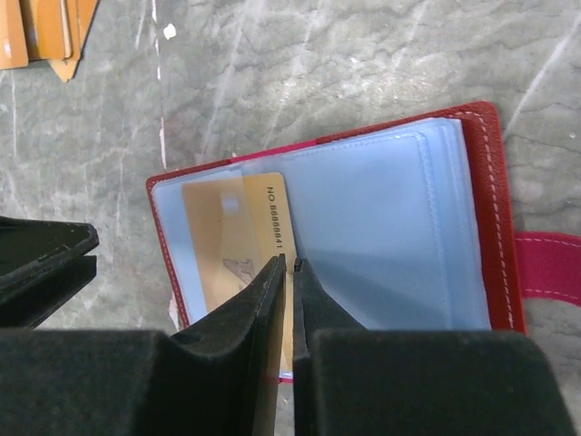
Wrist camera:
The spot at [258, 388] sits 7.4 cm from the camera.
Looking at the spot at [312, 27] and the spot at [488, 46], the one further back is the spot at [312, 27].
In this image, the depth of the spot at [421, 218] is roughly 11.9 cm.
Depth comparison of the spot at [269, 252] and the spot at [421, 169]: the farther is the spot at [269, 252].
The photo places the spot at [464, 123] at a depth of 11.5 cm.
